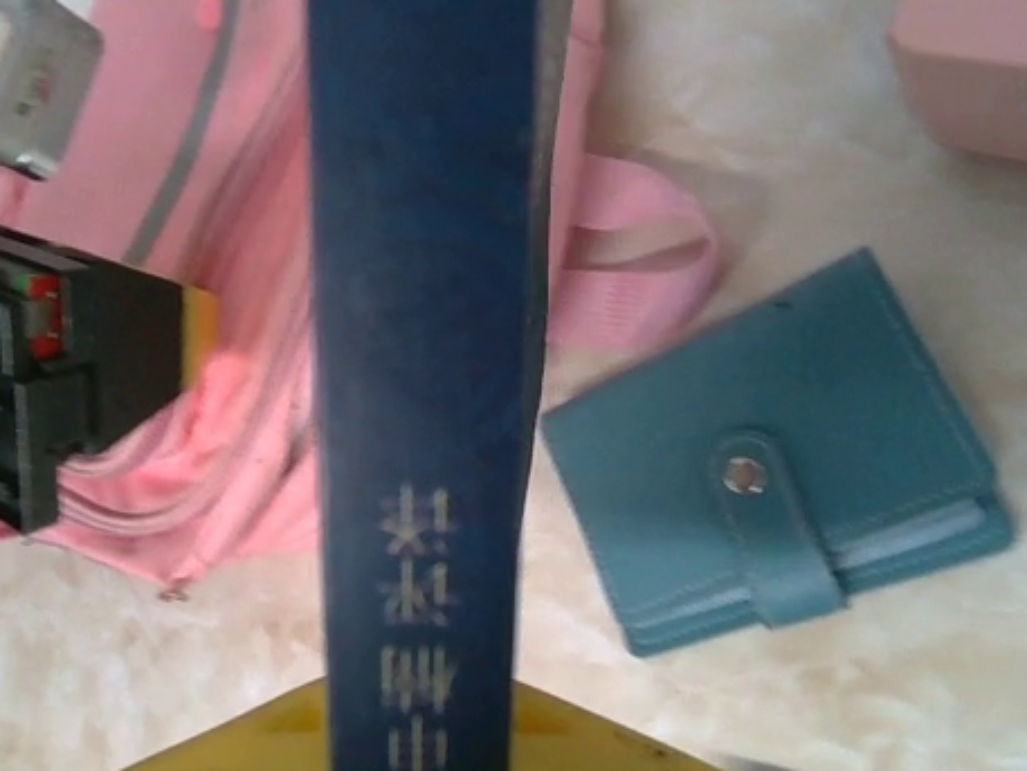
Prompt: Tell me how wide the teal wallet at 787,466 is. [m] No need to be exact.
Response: Approx. 0.10 m

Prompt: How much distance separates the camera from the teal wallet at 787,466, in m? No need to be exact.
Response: Approx. 0.23 m

